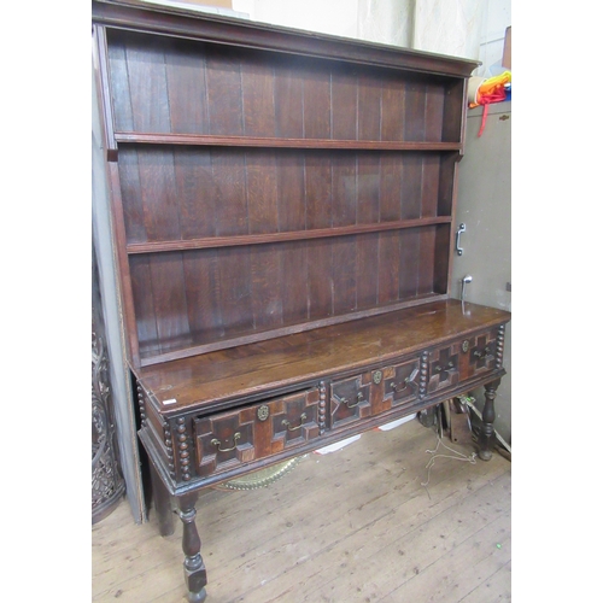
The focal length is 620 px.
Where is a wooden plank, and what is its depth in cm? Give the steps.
Pixel: (284, 142)
Edges: (115, 138), (460, 147)
Size in the image = sqrt((460 - 115)**2 + (147 - 138)**2) = 345 px
Real size ~ 134.4 cm
Distance from the camera = focal length * real size / size in the image = 620 * 134.4 / 345 = 241.5 cm
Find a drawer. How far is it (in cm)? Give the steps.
Pixel: (255, 432)
Edges: (197, 452), (317, 409)
Size in the image = sqrt((317 - 197)**2 + (452 - 409)**2) = 127 px
Real size ~ 47.3 cm
Distance from the camera = focal length * real size / size in the image = 620 * 47.3 / 127 = 230.9 cm
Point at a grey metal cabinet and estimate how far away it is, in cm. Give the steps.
Pixel: (489, 232)
Edges: (481, 109), (508, 441)
Size in the image = sqrt((508 - 481)**2 + (441 - 109)**2) = 333 px
Real size ~ 167.3 cm
Distance from the camera = focal length * real size / size in the image = 620 * 167.3 / 333 = 311.5 cm
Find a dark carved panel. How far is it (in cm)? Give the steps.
Pixel: (101, 421)
Edges: (94, 257), (106, 515)
Size in the image = sqrt((106 - 94)**2 + (515 - 257)**2) = 258 px
Real size ~ 113.8 cm
Distance from the camera = focal length * real size / size in the image = 620 * 113.8 / 258 = 273.5 cm
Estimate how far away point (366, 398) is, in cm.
255.3
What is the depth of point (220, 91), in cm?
247.7
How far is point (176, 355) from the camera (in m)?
2.517
